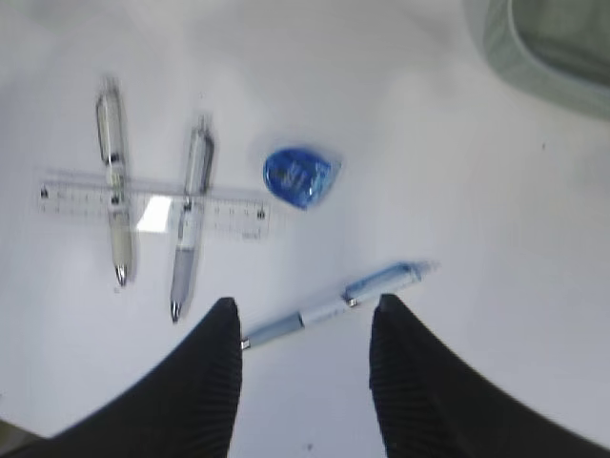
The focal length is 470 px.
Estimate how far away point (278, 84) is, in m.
0.31
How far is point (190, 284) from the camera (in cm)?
32.8
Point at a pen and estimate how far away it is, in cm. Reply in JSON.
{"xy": [202, 143], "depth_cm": 31.1}
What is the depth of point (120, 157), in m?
0.32
